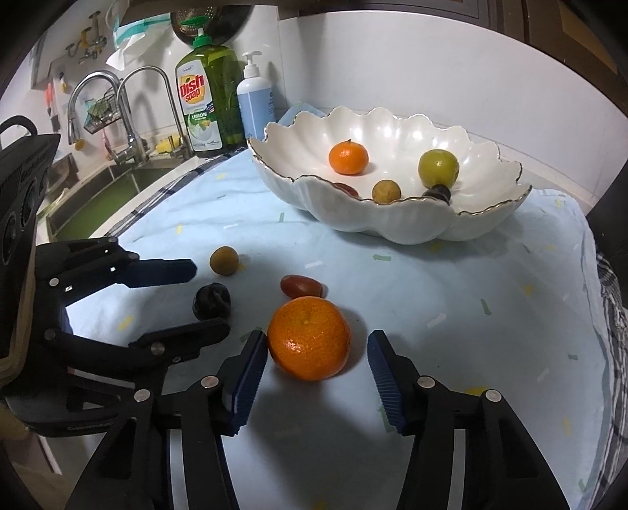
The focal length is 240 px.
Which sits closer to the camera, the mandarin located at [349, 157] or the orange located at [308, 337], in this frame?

The orange.

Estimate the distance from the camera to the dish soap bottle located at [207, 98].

0.296 metres.

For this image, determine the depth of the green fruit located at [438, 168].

0.211 metres.

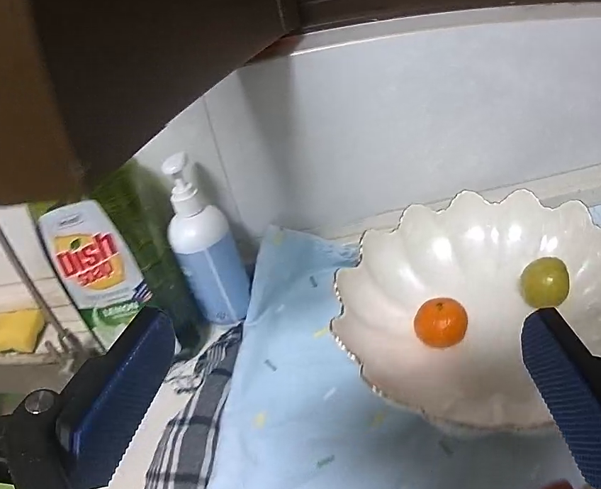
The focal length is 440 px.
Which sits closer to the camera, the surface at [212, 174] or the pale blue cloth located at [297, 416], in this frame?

The pale blue cloth located at [297, 416].

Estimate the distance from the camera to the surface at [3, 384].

0.460 metres.

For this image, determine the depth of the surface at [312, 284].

0.463 metres.

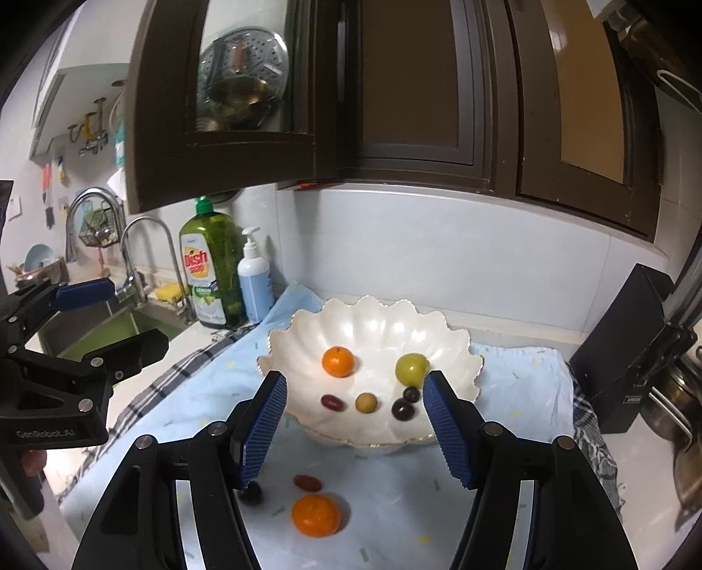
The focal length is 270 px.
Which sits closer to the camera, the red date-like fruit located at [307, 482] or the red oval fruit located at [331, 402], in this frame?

The red date-like fruit.

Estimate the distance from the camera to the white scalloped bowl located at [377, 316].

0.449 metres.

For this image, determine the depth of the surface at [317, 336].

0.424 metres.

